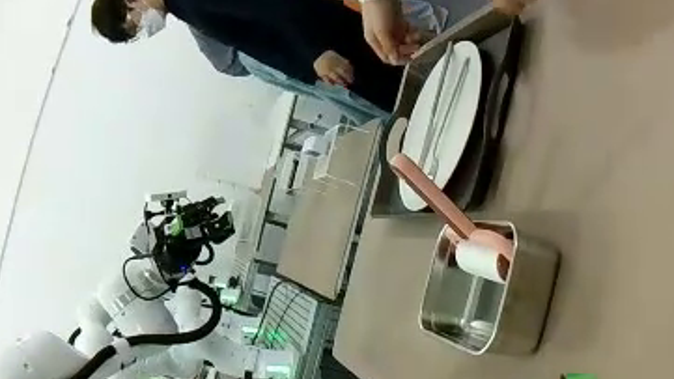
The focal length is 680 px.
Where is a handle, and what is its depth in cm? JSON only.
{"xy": [404, 167], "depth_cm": 64.7}
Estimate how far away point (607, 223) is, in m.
0.565
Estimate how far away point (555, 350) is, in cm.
58.6
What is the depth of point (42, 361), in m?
0.998
